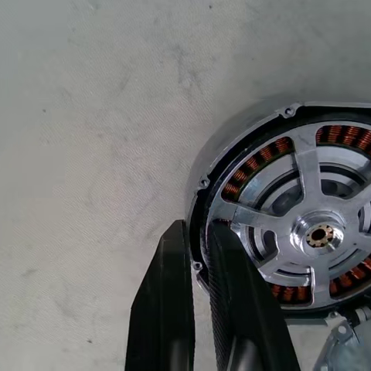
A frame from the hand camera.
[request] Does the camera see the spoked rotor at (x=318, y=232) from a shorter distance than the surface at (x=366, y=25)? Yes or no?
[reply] Yes.
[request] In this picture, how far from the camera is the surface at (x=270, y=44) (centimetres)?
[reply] Around 13.8 cm.
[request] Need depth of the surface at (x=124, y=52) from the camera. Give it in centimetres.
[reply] Around 13.4 cm.
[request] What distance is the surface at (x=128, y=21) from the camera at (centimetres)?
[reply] Around 13.2 cm.
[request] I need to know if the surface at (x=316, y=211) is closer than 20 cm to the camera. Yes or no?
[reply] Yes.
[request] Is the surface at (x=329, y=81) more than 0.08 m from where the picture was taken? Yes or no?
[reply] Yes.
